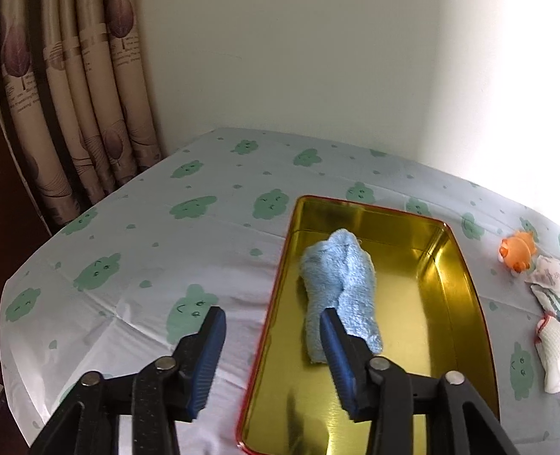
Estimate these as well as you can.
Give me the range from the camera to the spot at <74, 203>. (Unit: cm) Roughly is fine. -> 53
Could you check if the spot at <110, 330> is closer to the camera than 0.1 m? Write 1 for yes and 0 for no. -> 0
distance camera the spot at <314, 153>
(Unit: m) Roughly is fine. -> 0.47
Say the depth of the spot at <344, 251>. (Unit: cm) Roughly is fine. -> 22
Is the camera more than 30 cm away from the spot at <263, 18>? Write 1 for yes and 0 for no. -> 1
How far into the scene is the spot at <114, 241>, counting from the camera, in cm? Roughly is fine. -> 28
